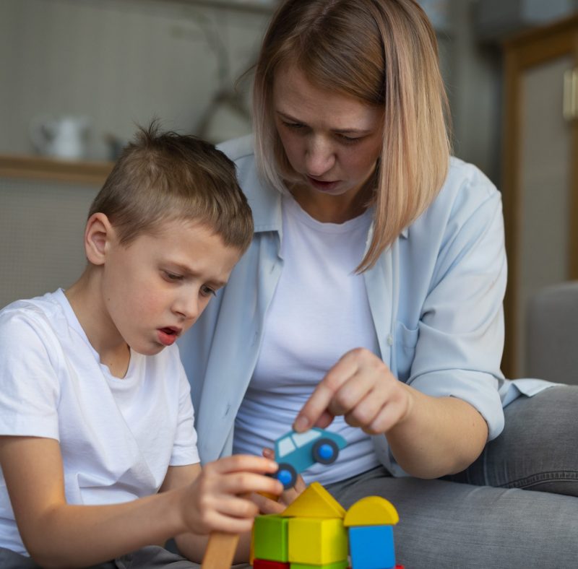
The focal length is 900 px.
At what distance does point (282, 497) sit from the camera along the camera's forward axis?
3.84 ft

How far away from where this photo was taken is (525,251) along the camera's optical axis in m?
3.76

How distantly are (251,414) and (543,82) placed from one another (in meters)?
2.72

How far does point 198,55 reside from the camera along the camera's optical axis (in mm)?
3689

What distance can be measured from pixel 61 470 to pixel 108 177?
1.38ft

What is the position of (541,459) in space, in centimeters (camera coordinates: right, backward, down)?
(37, -132, 26)

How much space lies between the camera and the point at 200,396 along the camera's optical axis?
4.88 ft

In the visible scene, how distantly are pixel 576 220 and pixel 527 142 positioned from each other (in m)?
0.49

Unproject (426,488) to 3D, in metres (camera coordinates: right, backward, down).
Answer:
(0.20, -1.31, 0.30)

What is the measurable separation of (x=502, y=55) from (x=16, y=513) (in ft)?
12.4

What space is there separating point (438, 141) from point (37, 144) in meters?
2.30

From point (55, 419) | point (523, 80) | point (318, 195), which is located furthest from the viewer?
point (523, 80)

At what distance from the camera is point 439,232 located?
1440mm

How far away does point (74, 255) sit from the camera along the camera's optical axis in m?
3.20

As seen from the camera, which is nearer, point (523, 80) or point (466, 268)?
point (466, 268)

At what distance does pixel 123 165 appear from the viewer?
47.1 inches

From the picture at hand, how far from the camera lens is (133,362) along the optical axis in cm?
118

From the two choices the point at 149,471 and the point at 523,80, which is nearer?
the point at 149,471

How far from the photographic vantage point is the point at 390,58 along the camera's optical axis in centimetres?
127

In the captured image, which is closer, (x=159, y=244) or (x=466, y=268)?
(x=159, y=244)

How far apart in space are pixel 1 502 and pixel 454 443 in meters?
0.58

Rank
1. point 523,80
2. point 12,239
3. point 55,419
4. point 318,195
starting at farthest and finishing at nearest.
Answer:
point 523,80 > point 12,239 > point 318,195 > point 55,419

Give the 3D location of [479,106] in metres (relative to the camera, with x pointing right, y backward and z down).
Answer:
(0.90, -4.23, -0.84)
